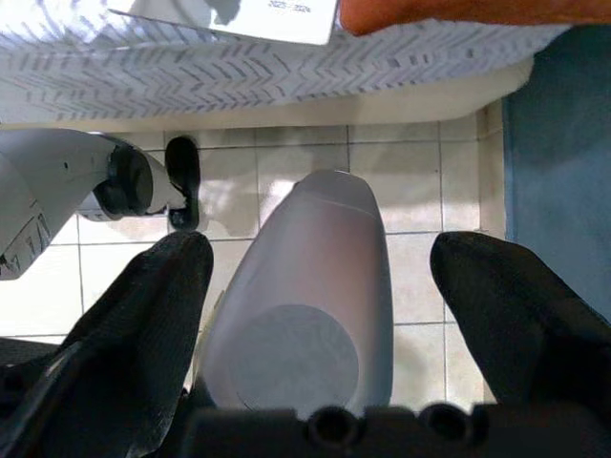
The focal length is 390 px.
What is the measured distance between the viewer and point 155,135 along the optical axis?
710 mm

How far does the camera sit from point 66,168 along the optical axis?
292 millimetres

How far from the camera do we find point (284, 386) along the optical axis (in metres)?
0.138

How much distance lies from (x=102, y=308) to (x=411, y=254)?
734 millimetres

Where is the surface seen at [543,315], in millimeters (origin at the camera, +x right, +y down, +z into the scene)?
(39, 15, 63)

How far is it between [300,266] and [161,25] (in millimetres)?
282

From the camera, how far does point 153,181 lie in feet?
1.431

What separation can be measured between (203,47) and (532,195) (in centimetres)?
55.5

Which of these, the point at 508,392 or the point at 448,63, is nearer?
the point at 508,392

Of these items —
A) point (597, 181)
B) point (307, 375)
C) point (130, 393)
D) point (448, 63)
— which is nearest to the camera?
point (130, 393)

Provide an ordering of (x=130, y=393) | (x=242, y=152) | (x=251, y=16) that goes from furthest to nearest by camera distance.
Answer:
(x=242, y=152) → (x=251, y=16) → (x=130, y=393)

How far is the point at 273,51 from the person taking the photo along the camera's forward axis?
37.5 centimetres

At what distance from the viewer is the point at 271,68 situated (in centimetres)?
41.1

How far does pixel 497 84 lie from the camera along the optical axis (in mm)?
536

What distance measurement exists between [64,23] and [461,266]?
38.9cm

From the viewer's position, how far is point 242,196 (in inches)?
28.87

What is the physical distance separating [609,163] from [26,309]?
995 mm

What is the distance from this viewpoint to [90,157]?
336 millimetres

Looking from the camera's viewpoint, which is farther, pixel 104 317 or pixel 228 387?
pixel 228 387

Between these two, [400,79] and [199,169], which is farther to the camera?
[199,169]

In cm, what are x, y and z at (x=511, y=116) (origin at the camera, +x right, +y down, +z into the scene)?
(36.0, -19.2, 67.2)

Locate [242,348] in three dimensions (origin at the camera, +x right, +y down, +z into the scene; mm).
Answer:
(-23, 45, 143)

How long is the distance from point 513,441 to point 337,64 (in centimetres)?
41.1
